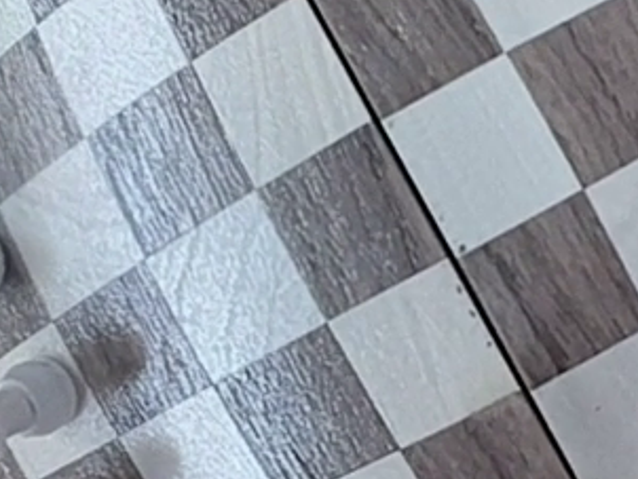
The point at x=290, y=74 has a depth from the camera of one hundred forty-two millimetres.
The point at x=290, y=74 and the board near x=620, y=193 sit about sixty-nine millimetres from each other.
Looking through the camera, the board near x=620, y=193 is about one hundred twenty-nine millimetres away.
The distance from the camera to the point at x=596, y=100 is one hundred twenty-nine millimetres.
